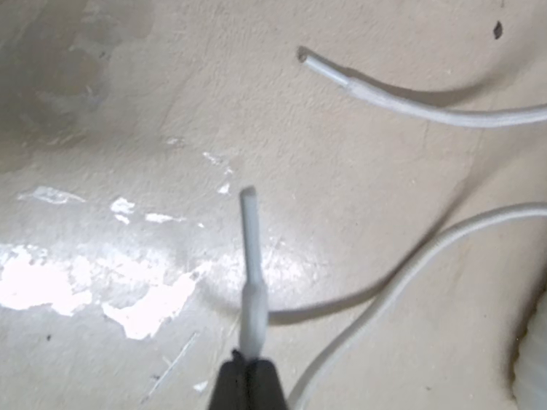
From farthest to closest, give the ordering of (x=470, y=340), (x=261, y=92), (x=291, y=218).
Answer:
(x=470, y=340), (x=291, y=218), (x=261, y=92)

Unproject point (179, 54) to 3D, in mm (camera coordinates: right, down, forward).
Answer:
(-25, -38, 124)

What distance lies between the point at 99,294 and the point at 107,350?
0.02 metres

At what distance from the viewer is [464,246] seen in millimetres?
204

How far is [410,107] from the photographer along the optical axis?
0.17m

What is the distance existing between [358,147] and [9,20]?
0.11 metres

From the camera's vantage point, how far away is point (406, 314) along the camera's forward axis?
0.669 ft

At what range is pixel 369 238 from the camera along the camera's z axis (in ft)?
0.59

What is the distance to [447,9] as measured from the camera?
15.6 cm

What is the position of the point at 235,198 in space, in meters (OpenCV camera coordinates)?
(-0.012, -0.003, 0.149)

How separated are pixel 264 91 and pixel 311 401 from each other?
0.12m

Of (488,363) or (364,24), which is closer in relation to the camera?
(364,24)

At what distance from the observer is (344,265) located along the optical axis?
0.18m

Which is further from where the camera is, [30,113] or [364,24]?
[364,24]

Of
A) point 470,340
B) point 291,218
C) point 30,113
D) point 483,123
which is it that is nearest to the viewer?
point 30,113

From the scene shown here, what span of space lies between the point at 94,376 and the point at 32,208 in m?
0.06

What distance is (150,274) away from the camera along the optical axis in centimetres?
14.7

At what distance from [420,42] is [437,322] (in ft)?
0.36

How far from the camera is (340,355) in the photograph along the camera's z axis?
196 millimetres

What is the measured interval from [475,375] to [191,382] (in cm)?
13.7

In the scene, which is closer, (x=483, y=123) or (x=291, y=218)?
(x=291, y=218)

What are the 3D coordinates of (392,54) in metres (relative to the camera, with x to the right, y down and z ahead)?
(0.038, -0.046, 0.154)

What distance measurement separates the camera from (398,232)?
0.607 feet
